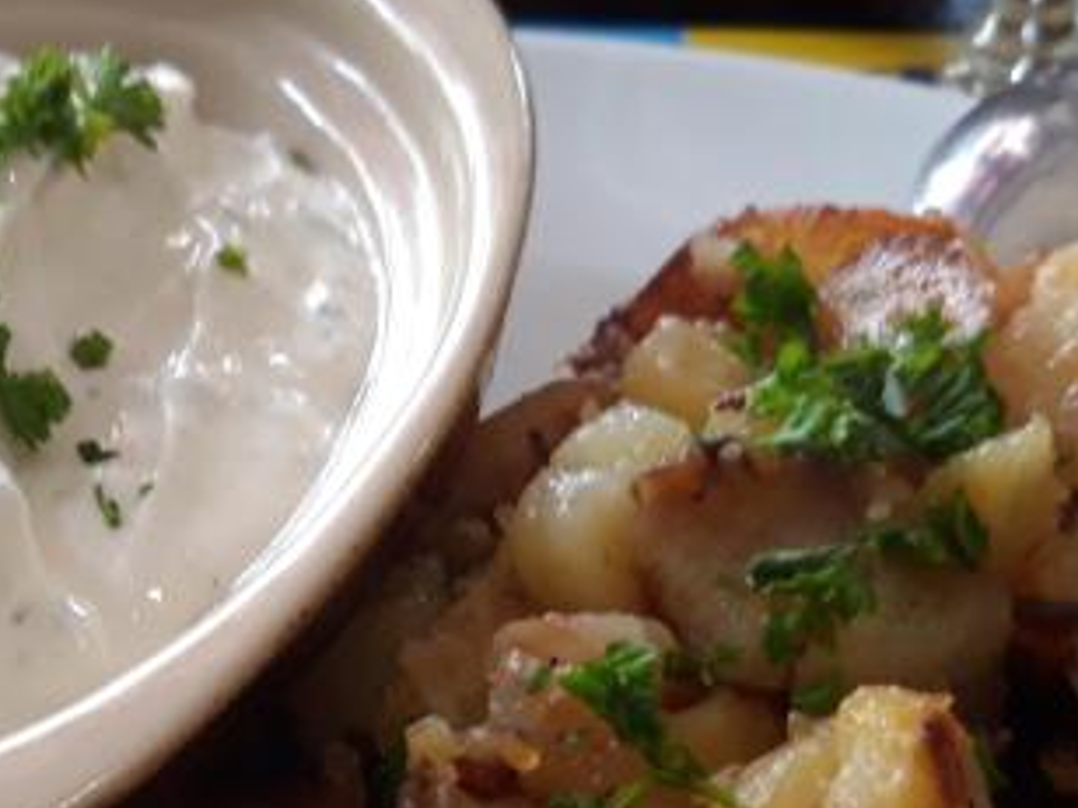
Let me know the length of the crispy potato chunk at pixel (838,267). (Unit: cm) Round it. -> Around 5 centimeters.
